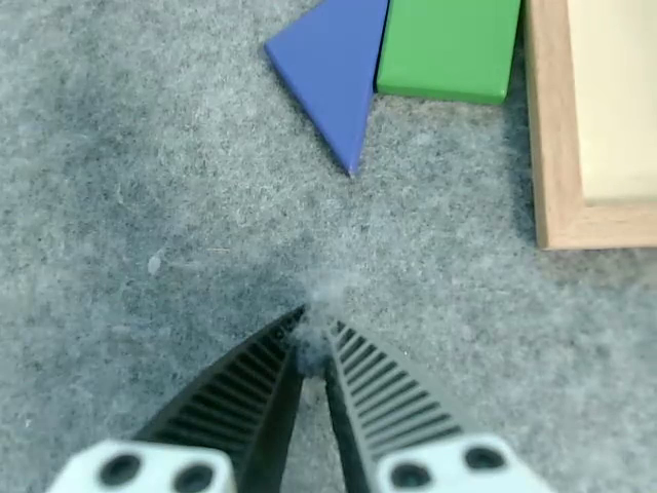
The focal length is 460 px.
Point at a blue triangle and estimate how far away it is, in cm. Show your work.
Location: (324, 53)
Opposite edges: (277, 71), (372, 87)
Apparent size = √((372 - 277)² + (87 - 71)²) = 96 px
True size ≈ 2.9 cm
Depth = focal length · true size / apparent size = 460 · 2.9 / 96 = 13.9 cm
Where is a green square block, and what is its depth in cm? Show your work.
Location: (448, 48)
Opposite edges: (383, 39), (512, 53)
Apparent size = √((512 - 383)² + (53 - 39)²) = 130 px
True size ≈ 3.5 cm
Depth = focal length · true size / apparent size = 460 · 3.5 / 130 = 12.4 cm
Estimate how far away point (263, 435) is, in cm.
9.0
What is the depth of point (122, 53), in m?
0.156
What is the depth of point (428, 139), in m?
0.134
